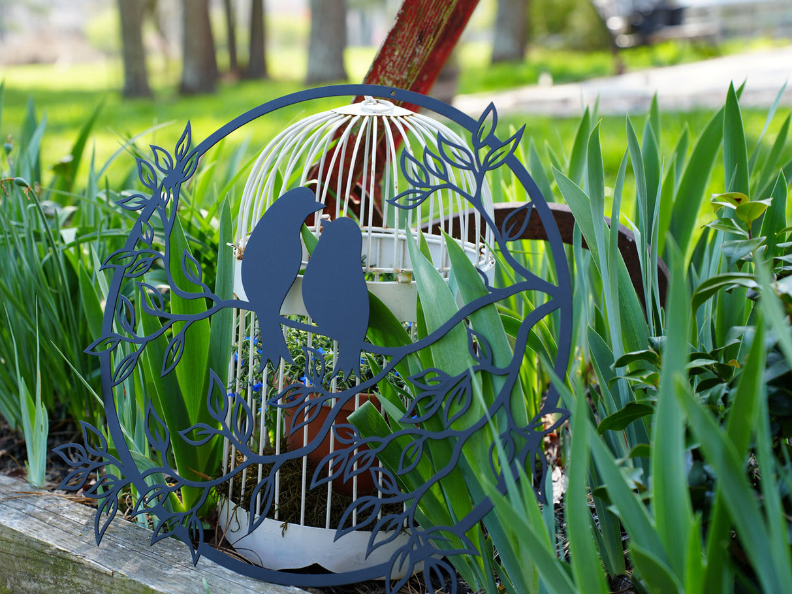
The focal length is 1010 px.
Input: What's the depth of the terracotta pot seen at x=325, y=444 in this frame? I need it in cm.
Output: Close to 122.5 centimeters.
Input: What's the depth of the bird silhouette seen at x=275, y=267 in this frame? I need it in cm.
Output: Close to 108.8 centimeters.
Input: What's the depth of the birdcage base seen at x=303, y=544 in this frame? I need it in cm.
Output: Close to 115.8 centimeters.
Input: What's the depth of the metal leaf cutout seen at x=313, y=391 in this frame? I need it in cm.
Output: Close to 108.7 centimeters.
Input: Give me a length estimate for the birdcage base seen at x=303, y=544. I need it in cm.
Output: Somewhere around 22.9 centimeters.
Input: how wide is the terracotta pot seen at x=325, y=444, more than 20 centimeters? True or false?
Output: false
